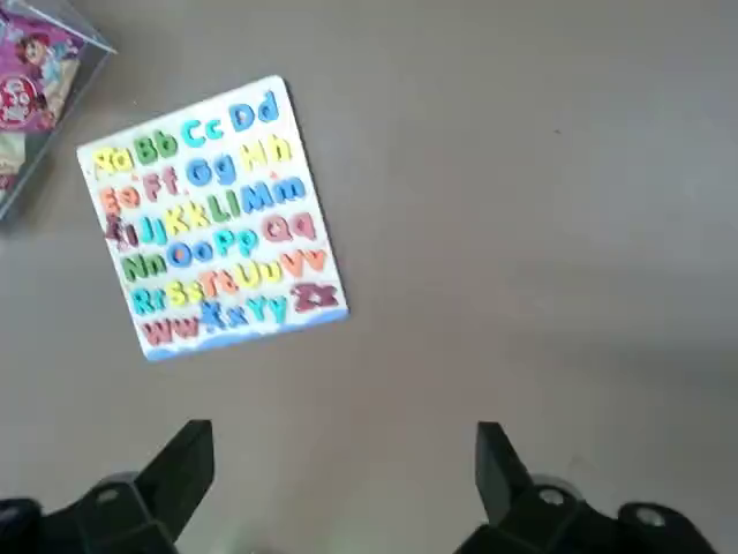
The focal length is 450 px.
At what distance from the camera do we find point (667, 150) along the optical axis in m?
0.477

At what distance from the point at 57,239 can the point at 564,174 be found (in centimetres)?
66.1

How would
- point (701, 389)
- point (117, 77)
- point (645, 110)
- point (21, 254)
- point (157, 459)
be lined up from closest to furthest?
point (157, 459) → point (645, 110) → point (701, 389) → point (117, 77) → point (21, 254)

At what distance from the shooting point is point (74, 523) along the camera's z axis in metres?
0.091

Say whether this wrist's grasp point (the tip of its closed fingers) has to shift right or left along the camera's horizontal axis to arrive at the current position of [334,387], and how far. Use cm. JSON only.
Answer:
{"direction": "left", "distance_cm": 3.9}

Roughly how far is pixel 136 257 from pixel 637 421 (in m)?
0.667

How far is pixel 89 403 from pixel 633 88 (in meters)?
0.814

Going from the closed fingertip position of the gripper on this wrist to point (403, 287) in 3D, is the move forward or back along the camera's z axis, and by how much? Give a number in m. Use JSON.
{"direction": "forward", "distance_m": 0.393}

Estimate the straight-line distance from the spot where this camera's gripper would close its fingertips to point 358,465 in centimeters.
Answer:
48.8

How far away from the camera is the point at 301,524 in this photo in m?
0.635

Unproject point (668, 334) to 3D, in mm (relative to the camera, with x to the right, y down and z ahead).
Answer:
(343, 58, 511)

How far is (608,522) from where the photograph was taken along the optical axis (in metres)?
0.096

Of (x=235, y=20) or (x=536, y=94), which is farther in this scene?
(x=235, y=20)

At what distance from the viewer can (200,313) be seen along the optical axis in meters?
0.593

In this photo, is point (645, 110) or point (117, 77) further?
point (117, 77)

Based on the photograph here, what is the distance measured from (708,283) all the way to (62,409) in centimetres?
87.5

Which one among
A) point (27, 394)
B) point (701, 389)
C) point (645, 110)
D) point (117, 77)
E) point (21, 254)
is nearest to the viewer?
point (645, 110)

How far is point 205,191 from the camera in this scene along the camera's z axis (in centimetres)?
56.1

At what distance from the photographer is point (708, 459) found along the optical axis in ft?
1.738

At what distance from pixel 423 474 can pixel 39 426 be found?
0.582 meters

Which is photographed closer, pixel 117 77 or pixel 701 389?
pixel 701 389

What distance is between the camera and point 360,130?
52.3 centimetres

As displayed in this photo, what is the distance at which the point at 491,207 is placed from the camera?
1.693 ft

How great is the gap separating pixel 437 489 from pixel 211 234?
0.446 metres

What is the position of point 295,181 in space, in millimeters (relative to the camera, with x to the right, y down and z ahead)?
(-91, -123, 541)

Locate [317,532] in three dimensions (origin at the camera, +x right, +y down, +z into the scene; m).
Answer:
(-0.076, 0.355, 0.633)

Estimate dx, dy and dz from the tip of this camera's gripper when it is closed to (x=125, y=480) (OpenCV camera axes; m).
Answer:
(-0.049, -0.005, -0.052)
